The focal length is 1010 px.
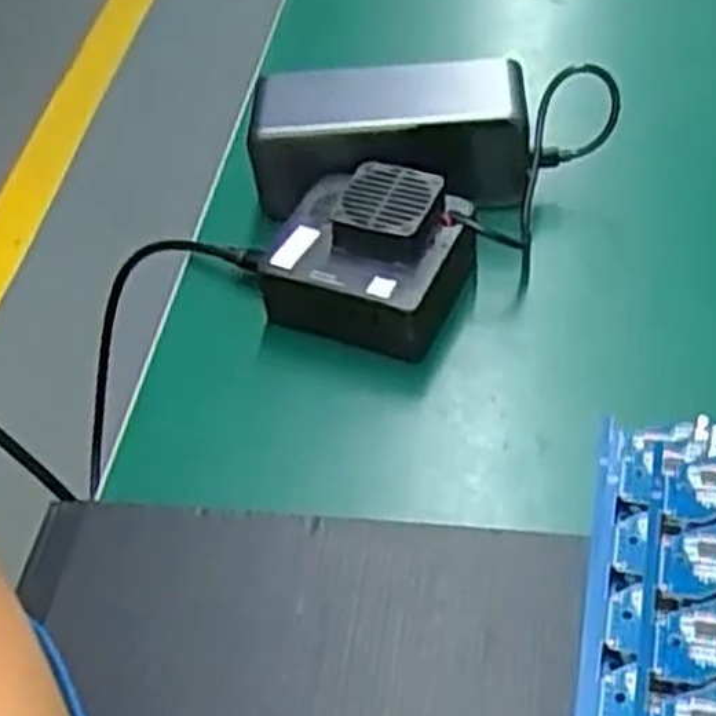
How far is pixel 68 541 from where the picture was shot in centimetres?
37.7

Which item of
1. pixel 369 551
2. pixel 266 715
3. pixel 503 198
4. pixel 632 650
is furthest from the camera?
pixel 503 198

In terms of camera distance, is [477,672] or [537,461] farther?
[537,461]

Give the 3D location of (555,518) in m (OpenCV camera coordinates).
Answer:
(0.073, 0.060, 0.371)

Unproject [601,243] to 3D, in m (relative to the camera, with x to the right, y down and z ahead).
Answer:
(0.120, -0.057, 0.497)

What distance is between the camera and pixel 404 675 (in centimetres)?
34.1

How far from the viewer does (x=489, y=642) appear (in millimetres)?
348

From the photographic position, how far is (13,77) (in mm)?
2243

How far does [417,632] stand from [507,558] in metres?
0.043

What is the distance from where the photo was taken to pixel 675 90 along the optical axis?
1.632ft

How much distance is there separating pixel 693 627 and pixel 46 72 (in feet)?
7.235

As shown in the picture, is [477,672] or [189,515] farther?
[189,515]

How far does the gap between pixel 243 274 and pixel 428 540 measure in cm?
16.8

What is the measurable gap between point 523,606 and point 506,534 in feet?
0.093

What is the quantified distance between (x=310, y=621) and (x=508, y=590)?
7.1 centimetres

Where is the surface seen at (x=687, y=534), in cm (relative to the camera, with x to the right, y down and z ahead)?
(10.1, 5.4, 30.5)

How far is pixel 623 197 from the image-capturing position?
49.4 centimetres

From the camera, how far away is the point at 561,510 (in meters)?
0.375

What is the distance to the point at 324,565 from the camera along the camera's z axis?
0.368 metres

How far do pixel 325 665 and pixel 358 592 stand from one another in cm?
3.0

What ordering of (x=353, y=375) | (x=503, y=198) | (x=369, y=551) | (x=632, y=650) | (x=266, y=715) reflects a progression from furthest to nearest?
(x=503, y=198), (x=353, y=375), (x=369, y=551), (x=266, y=715), (x=632, y=650)

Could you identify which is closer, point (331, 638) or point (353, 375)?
point (331, 638)

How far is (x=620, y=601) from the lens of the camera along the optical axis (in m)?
0.308
